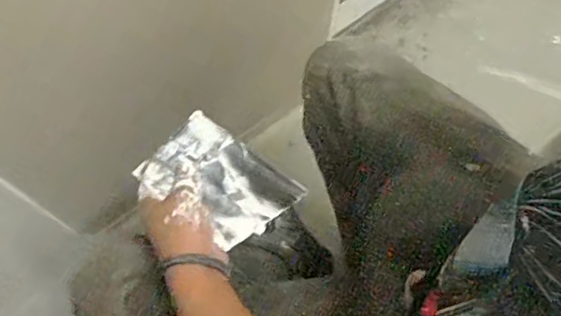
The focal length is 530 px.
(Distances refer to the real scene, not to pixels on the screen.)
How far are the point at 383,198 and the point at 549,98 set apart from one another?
2.348 ft

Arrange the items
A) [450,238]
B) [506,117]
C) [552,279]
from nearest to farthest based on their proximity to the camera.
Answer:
1. [552,279]
2. [450,238]
3. [506,117]

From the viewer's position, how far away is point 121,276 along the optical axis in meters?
0.448

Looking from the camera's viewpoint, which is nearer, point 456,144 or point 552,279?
point 552,279

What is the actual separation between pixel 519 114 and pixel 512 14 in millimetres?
236

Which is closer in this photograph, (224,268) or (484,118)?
(224,268)

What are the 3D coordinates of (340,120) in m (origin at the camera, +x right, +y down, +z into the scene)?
(0.065, -0.041, 0.578)

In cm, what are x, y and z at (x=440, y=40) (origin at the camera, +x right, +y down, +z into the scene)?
(33.9, -24.9, 112.3)

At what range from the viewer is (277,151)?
105.6cm

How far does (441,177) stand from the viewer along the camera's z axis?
52.2cm

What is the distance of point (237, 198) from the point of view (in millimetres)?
487

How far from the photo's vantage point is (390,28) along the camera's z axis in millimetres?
1118

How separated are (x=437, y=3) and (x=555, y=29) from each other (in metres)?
0.253

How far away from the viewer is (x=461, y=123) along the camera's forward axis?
1.794ft

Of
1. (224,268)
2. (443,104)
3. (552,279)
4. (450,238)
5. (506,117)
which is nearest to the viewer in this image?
(552,279)

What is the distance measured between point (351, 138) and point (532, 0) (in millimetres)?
827

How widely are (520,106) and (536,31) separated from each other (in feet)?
0.609

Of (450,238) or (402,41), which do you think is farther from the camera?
(402,41)

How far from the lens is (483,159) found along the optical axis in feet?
1.718

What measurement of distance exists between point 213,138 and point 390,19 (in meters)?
0.718

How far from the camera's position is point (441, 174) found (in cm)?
52.2

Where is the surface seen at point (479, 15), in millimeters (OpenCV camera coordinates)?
(430, -307, 1147)

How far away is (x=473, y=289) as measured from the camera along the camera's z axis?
0.387 m
